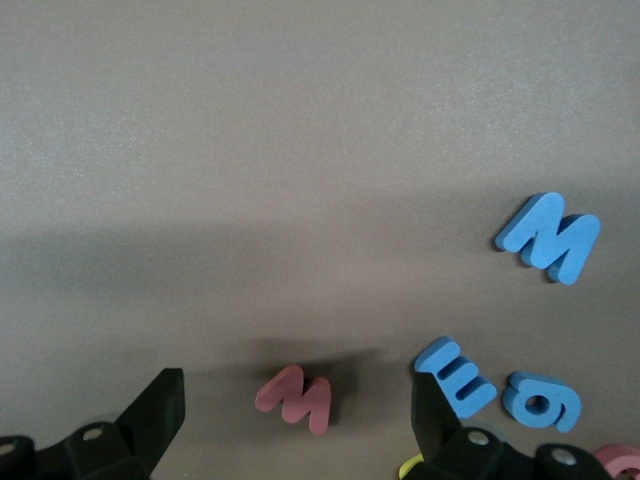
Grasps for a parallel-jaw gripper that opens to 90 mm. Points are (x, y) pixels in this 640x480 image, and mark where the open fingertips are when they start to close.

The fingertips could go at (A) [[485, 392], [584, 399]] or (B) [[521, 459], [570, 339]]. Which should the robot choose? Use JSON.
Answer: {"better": "B", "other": "blocked"}

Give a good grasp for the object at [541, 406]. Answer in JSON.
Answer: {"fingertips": [[525, 441], [551, 353]]}

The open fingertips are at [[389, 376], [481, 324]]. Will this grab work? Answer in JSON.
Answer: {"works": true}

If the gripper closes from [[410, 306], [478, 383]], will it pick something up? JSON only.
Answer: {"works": false, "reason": "blocked"}

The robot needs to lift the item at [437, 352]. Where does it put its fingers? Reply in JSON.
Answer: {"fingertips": [[397, 383], [477, 323]]}

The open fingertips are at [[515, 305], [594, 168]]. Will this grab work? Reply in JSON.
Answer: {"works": true}

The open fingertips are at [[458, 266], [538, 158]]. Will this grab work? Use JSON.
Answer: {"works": false, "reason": "slips"}

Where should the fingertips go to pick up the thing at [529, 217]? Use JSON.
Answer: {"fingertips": [[524, 150], [575, 319]]}

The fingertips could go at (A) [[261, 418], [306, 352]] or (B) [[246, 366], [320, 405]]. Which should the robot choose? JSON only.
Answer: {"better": "A", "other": "finger_hits_object"}

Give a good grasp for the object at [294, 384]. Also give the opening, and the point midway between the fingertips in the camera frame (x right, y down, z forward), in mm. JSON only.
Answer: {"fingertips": [[275, 434], [325, 352]], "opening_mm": 48, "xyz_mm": [-11, 71, 182]}

